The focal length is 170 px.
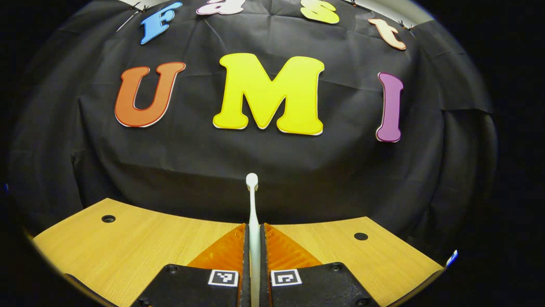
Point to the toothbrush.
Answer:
(252,203)

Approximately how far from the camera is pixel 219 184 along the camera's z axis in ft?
1.552

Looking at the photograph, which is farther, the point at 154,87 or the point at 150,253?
the point at 154,87

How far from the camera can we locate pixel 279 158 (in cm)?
48.3

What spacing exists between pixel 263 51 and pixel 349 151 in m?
0.461

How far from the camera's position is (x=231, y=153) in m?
0.473

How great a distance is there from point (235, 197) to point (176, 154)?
0.793 ft

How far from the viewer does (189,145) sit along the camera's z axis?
459mm

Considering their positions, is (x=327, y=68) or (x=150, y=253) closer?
(x=150, y=253)

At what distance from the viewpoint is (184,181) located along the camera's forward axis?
459mm

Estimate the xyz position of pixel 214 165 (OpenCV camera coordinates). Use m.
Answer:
(-0.170, 0.039, 0.468)

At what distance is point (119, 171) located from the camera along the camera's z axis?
0.409m

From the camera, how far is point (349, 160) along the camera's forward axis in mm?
513

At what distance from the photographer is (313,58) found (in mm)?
460

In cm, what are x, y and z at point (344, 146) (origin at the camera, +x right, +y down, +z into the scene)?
(23.2, -2.6, 50.0)

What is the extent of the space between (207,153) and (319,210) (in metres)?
0.432

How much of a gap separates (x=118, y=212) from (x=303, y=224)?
0.649 meters
